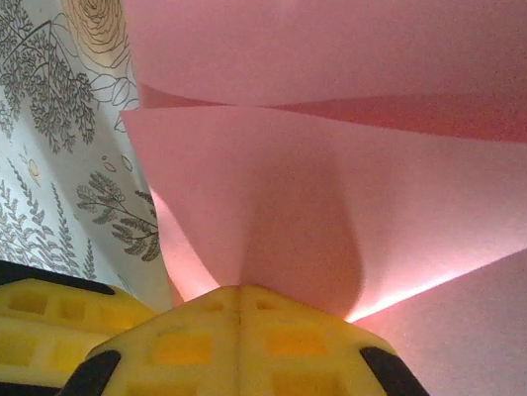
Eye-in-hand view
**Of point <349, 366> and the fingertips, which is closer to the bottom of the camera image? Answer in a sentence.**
Point <349, 366> is closer to the bottom edge than the fingertips.

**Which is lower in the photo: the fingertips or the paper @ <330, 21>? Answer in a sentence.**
The fingertips are lower in the photo.

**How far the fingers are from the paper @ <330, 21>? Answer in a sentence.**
The distance separating the paper @ <330, 21> from the fingertips is 67 millimeters.

